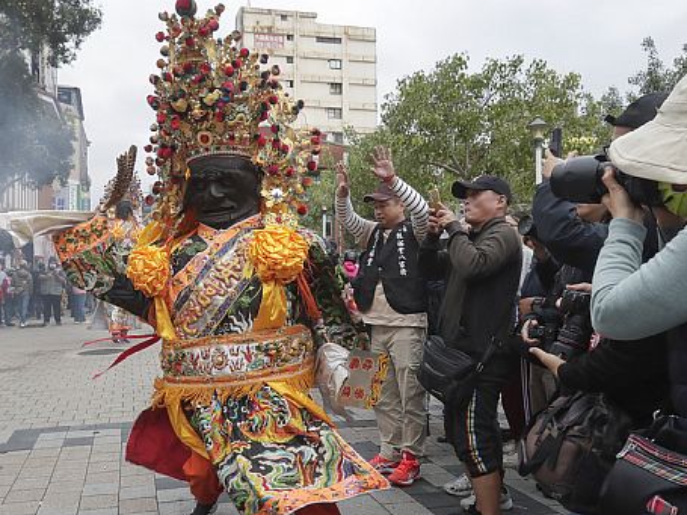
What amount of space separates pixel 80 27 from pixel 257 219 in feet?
53.3

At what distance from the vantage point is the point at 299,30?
64.8m

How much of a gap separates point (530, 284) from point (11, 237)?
3499 millimetres

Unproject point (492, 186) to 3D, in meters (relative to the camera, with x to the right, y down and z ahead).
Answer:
(0.75, -0.36, 3.58)

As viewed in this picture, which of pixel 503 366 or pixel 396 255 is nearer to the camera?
pixel 503 366

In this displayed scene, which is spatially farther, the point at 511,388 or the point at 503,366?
the point at 511,388

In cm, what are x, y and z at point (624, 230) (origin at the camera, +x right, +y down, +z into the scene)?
(67, -6, 172)

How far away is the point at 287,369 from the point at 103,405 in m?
4.75

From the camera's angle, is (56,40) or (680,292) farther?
(56,40)

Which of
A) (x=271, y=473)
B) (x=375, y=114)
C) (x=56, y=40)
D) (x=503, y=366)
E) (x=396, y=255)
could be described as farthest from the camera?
(x=375, y=114)

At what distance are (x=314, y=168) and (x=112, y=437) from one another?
3.54 metres

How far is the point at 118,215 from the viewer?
11.2 ft

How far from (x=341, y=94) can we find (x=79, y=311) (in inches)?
1990

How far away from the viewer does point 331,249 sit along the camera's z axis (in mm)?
3520

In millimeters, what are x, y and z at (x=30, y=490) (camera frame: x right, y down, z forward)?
(-2067, 1537, 4422)

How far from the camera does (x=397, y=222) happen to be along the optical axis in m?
4.66

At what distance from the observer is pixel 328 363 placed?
338cm

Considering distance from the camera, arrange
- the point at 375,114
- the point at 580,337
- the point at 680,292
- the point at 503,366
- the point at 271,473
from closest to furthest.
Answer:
the point at 680,292 → the point at 580,337 → the point at 271,473 → the point at 503,366 → the point at 375,114

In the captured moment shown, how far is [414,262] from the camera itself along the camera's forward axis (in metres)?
4.56

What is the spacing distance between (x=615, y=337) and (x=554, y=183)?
0.59 metres

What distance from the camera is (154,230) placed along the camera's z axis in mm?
3473

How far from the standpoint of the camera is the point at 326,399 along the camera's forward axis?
356 cm

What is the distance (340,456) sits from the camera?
304 centimetres
